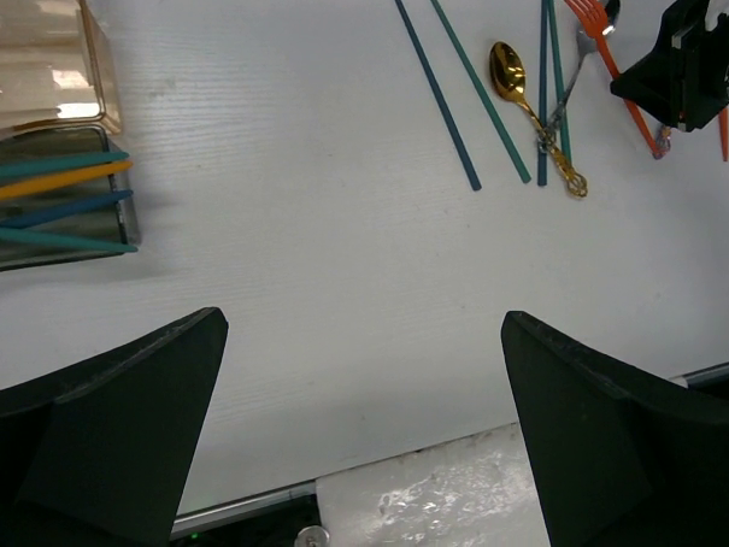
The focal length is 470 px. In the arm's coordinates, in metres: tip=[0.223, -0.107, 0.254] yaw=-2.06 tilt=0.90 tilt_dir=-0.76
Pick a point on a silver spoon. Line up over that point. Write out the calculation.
Silver spoon: at (587, 46)
Going straight down, the gripper lands at: (280, 278)
Offset right in the image ≈ 0.280 m
Offset up in the image ≈ 0.216 m
Image right, in the arm's axes = (cos(yaw), sin(yaw)) = (cos(-2.06), sin(-2.06)) = (-0.470, -0.883)
Image up, in the arm's axes = (-sin(yaw), cos(yaw)) = (0.883, -0.470)
Move = offset right × image right + offset up × image up = 0.280 × (-0.470, -0.883) + 0.216 × (0.883, -0.470) = (0.059, -0.349) m
Target = tip + move = (0.223, -0.107) + (0.059, -0.349) = (0.282, -0.456) m
Length of the move = √(0.059² + (-0.349)²) = 0.354 m
Lined up already (within 0.02 m)? 0.354 ≥ 0.02, so no
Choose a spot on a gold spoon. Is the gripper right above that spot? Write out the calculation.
Gold spoon: at (507, 70)
Going straight down, the gripper lands at: (280, 278)
Offset right in the image ≈ 0.189 m
Offset up in the image ≈ 0.179 m
Image right, in the arm's axes = (cos(yaw), sin(yaw)) = (cos(-2.06), sin(-2.06)) = (-0.470, -0.883)
Image up, in the arm's axes = (-sin(yaw), cos(yaw)) = (0.883, -0.470)
Move = offset right × image right + offset up × image up = 0.189 × (-0.470, -0.883) + 0.179 × (0.883, -0.470) = (0.069, -0.251) m
Target = tip + move = (0.223, -0.107) + (0.069, -0.251) = (0.292, -0.358) m
Length of the move = √(0.069² + (-0.251)²) = 0.260 m
Lined up (within 0.02 m)? 0.260 ≥ 0.02, so no
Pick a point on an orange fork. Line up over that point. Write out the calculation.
Orange fork: at (591, 11)
Going straight down, the gripper lands at: (280, 278)
Offset right in the image ≈ 0.279 m
Offset up in the image ≈ 0.246 m
Image right, in the arm's axes = (cos(yaw), sin(yaw)) = (cos(-2.06), sin(-2.06)) = (-0.470, -0.883)
Image up, in the arm's axes = (-sin(yaw), cos(yaw)) = (0.883, -0.470)
Move = offset right × image right + offset up × image up = 0.279 × (-0.470, -0.883) + 0.246 × (0.883, -0.470) = (0.086, -0.362) m
Target = tip + move = (0.223, -0.107) + (0.086, -0.362) = (0.309, -0.469) m
Length of the move = √(0.086² + (-0.362)²) = 0.372 m
Lined up already (within 0.02 m)? 0.372 ≥ 0.02, so no
